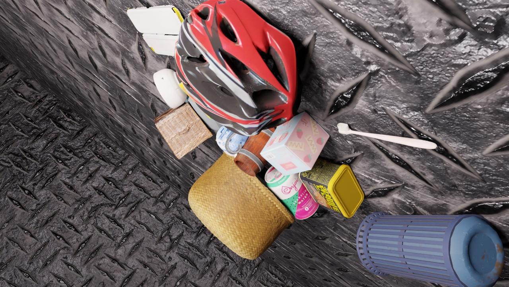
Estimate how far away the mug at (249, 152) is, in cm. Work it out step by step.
Edges: (273, 128), (247, 174)
Actual size ≈ 12.9 cm
Size in the image = √((273 − 247)² + (174 − 128)²) = 53 px
Focal length ≈ 360 px
Depth = focal length × actual size / size in the image = 360 × 12.9 / 53 = 87.6 cm
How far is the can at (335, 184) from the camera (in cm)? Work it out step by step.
Edges: (315, 161), (355, 212)
Actual size ≈ 14.9 cm
Size in the image = √((355 − 315)² + (212 − 161)²) = 65 px
Depth = focal length × actual size / size in the image = 360 × 14.9 / 65 = 82.5 cm
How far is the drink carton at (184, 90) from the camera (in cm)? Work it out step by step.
Edges: (179, 82), (209, 118)
Actual size ≈ 11.5 cm
Size in the image = √((209 − 179)² + (118 − 82)²) = 47 px
Depth = focal length × actual size / size in the image = 360 × 11.5 / 47 = 88.1 cm
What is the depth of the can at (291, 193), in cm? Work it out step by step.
Edges: (270, 166), (313, 214)
Actual size ≈ 17.6 cm
Size in the image = √((313 − 270)² + (214 − 166)²) = 64 px
Depth = focal length × actual size / size in the image = 360 × 17.6 / 64 = 99.0 cm
